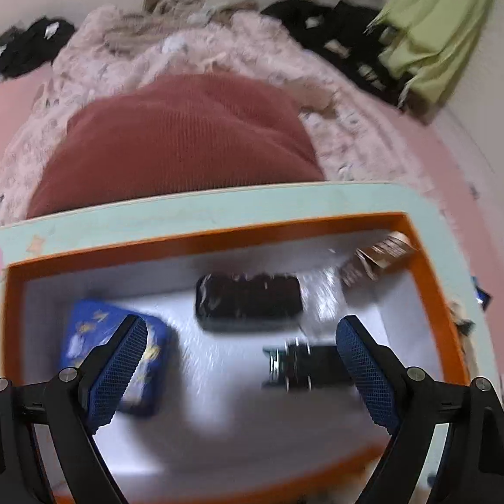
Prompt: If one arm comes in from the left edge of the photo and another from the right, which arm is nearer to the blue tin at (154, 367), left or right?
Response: Left.

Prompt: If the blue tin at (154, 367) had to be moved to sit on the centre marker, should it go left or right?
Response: Right.

